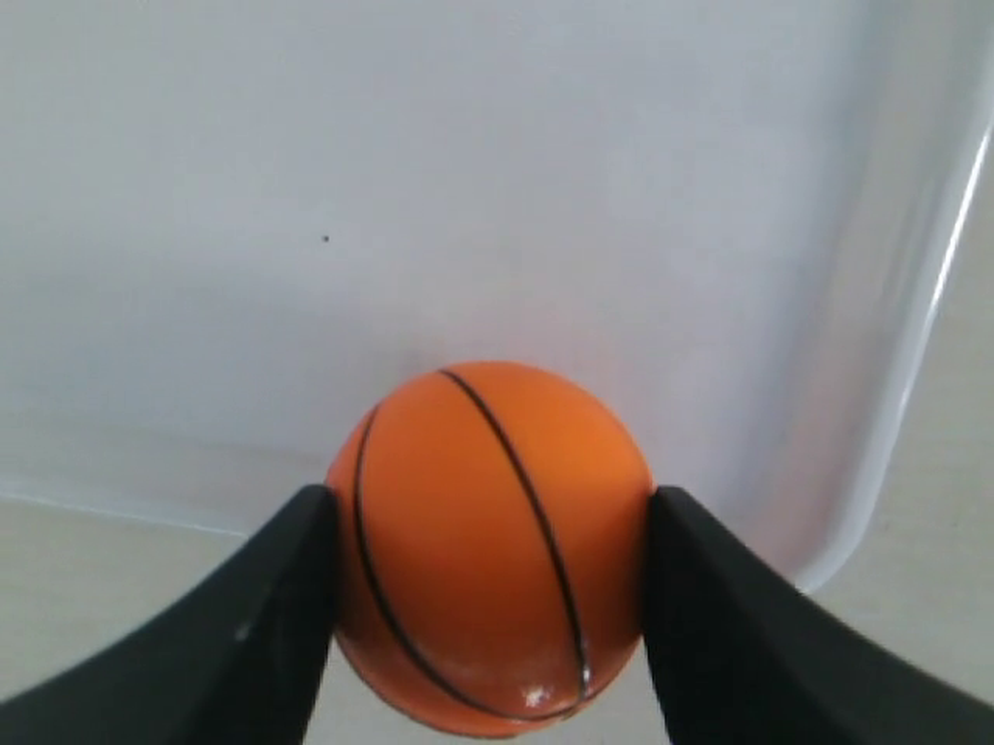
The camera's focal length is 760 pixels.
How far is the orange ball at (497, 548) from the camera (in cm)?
10.8
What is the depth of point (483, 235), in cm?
15.2
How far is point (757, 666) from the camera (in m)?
0.07
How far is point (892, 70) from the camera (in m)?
0.14
